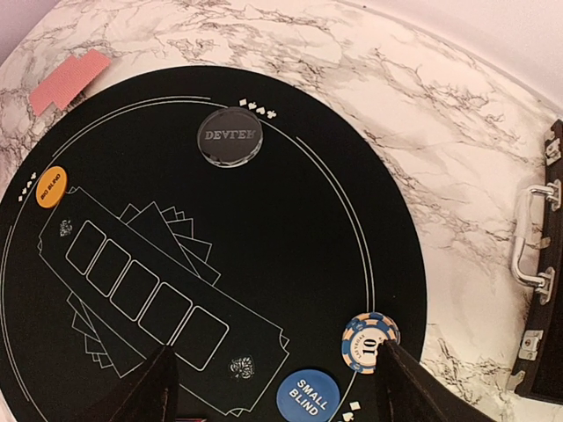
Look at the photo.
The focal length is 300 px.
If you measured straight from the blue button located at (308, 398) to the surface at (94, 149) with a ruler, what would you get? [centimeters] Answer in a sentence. It's about 31.5 cm.
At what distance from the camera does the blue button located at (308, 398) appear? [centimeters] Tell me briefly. Estimated at 20.0 cm.
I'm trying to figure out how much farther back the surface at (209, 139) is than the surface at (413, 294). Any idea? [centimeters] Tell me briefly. About 4.6 cm further away.
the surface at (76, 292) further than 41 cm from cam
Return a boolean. False
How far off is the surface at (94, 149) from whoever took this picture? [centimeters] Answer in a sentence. The depth is 28.5 cm.
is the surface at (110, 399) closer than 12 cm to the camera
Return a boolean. True
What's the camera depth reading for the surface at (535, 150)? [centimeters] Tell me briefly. Somewhere near 25.6 cm.
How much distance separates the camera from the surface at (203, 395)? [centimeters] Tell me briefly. Close to 20.7 cm.
